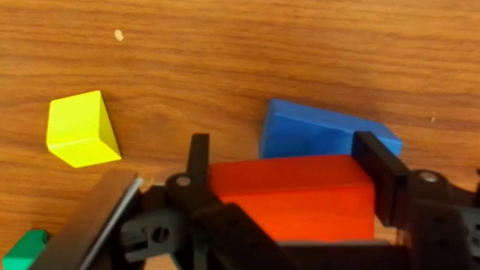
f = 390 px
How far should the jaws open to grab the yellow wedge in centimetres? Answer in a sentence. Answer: Side to side, the width of the yellow wedge is about 3.3 centimeters.
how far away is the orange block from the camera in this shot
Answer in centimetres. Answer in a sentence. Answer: The range from the camera to the orange block is 14.7 centimeters.
